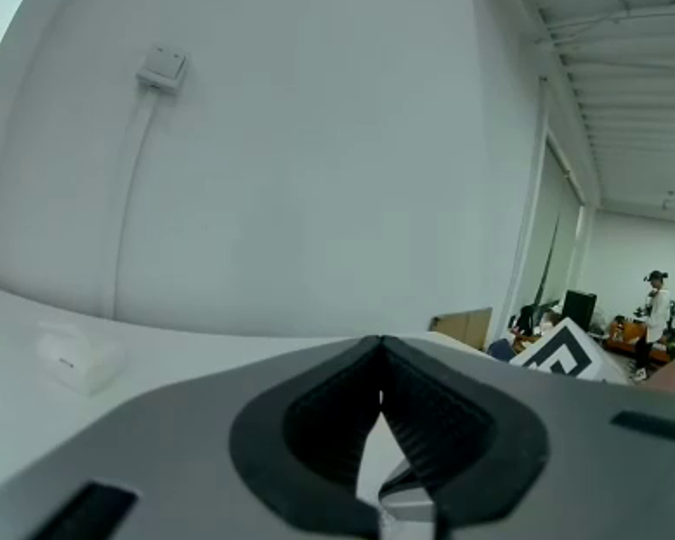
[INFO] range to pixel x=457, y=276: 109 cm.
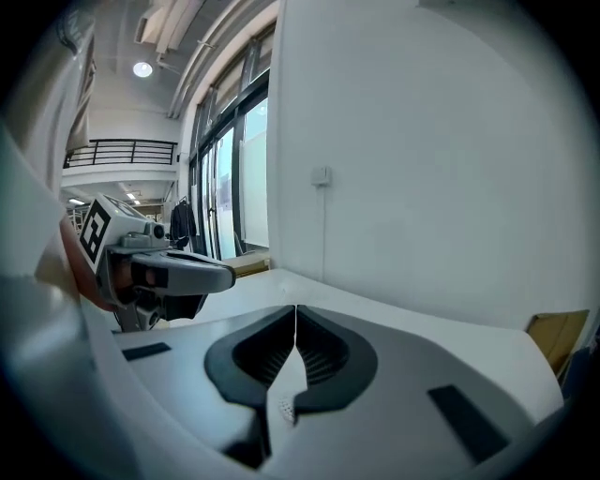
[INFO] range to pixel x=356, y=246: 57 cm.
